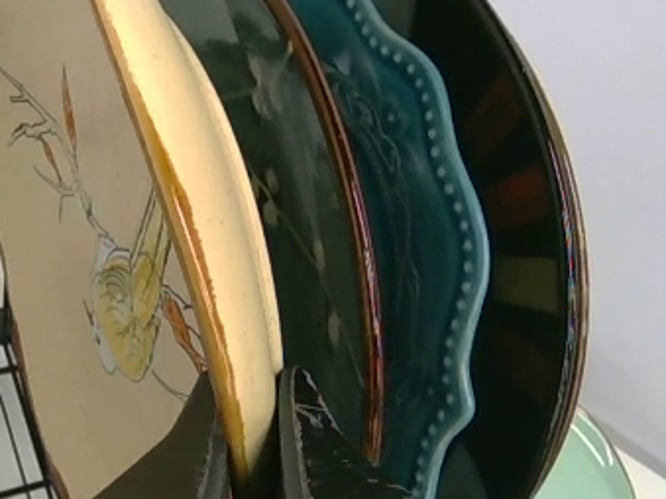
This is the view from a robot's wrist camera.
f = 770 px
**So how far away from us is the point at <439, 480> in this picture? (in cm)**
19.5 cm.

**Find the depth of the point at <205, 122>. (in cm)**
11.8 cm.

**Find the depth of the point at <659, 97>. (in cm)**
56.3 cm.

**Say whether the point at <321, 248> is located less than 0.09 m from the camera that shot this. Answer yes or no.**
No.

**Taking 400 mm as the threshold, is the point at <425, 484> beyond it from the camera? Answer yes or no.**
No.

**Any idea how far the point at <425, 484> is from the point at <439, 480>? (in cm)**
1.3 cm.

